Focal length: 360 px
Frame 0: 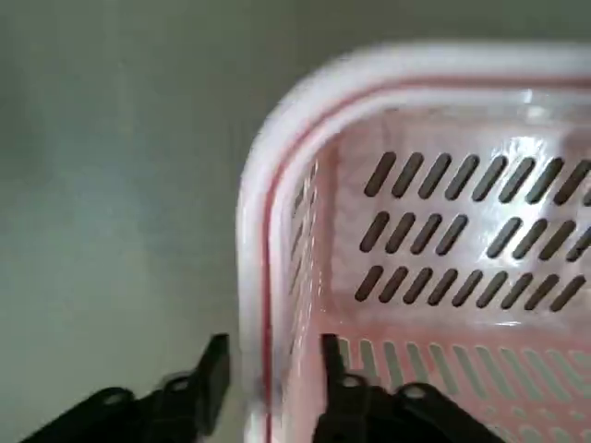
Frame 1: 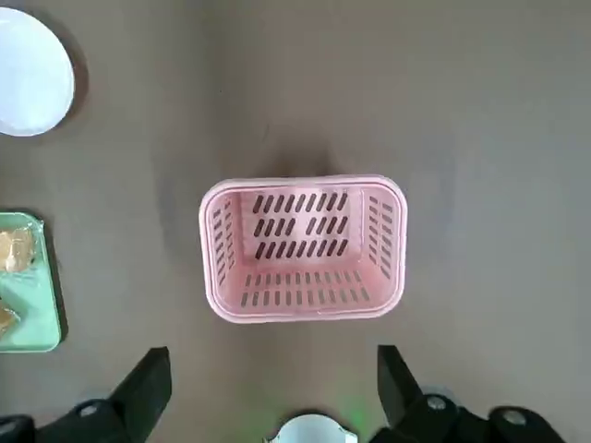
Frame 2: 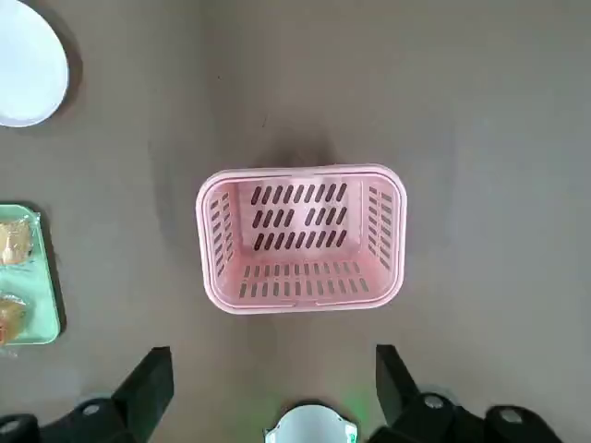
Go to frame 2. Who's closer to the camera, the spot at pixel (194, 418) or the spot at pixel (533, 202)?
The spot at pixel (533, 202).

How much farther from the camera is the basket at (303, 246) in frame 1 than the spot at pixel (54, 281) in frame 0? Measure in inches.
13.8 inches.

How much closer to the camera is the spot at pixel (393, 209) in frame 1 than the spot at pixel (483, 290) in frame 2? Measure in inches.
7.0 inches.

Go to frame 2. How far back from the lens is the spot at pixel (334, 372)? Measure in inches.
~27.6 inches.

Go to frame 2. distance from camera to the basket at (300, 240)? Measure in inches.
~24.9 inches.

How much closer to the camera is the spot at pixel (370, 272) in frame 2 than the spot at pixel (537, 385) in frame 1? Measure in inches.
5.7 inches.

